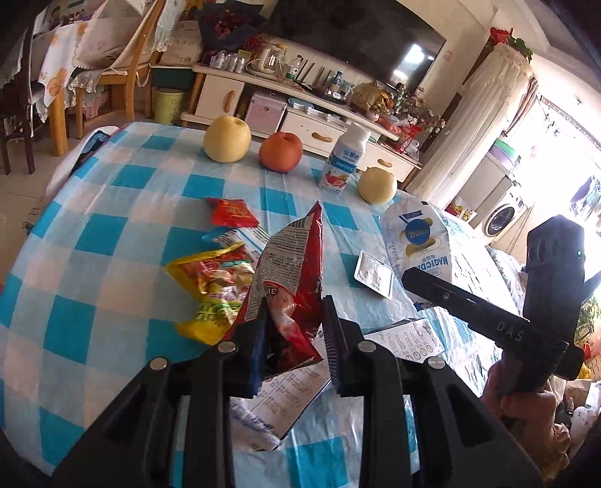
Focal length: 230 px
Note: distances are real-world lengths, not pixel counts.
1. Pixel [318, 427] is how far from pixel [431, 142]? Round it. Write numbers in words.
Two hundred seven centimetres.
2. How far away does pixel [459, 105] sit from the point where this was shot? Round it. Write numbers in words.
One hundred twenty-five centimetres.
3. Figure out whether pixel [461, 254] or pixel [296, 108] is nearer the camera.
Pixel [461, 254].
